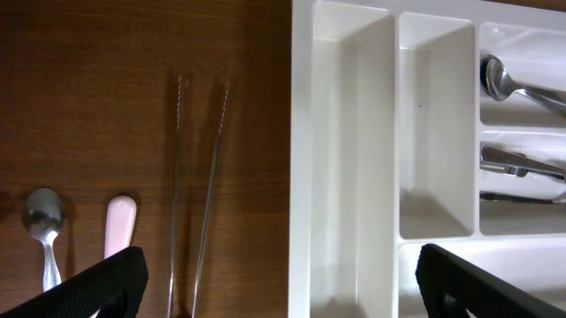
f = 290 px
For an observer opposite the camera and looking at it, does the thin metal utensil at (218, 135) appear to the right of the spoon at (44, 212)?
no
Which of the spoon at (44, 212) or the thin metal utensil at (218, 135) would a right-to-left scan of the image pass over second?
the spoon
